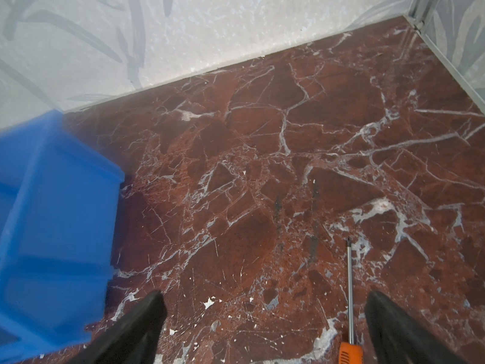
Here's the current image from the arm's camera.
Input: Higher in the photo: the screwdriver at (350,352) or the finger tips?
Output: The finger tips are higher in the photo.
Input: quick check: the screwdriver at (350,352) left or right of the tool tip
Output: Looks like right.
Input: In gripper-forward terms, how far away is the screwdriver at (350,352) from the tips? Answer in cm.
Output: The screwdriver at (350,352) is 4.1 centimeters ahead.
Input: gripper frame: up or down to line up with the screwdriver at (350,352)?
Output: Go down.
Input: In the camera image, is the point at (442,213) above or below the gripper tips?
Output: The point at (442,213) appears above the gripper tips in the camera image.
